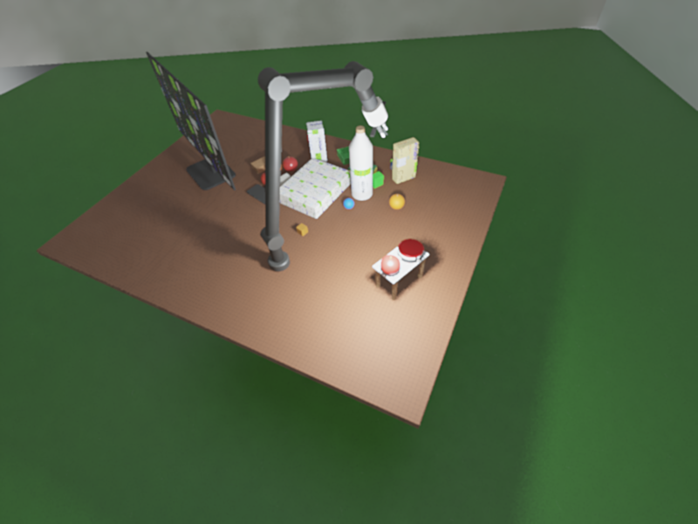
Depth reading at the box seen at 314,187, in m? 1.63
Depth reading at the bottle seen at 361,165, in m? 1.51
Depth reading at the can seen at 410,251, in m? 1.25
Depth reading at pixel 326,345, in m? 1.22
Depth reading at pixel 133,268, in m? 1.46
